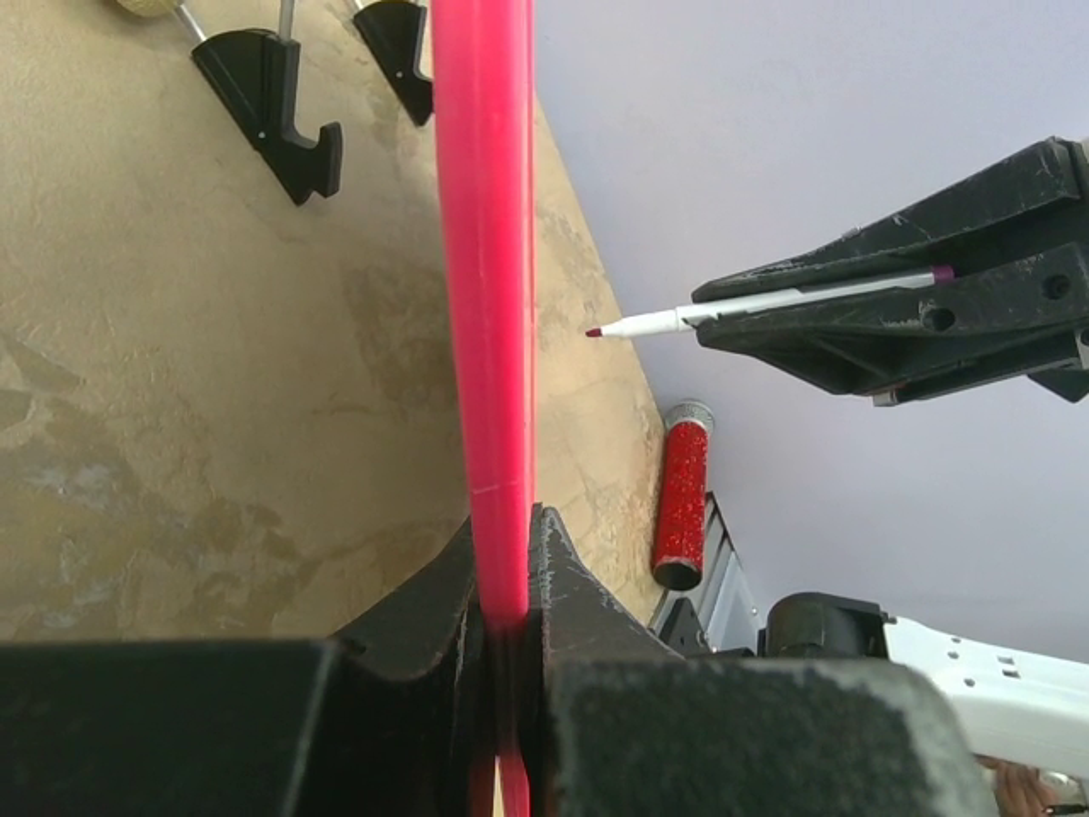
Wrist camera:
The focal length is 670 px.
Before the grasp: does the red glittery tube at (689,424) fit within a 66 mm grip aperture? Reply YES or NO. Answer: YES
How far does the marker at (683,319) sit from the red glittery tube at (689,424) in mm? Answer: I get 431 mm.
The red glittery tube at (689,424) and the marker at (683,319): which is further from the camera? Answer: The red glittery tube is further away.
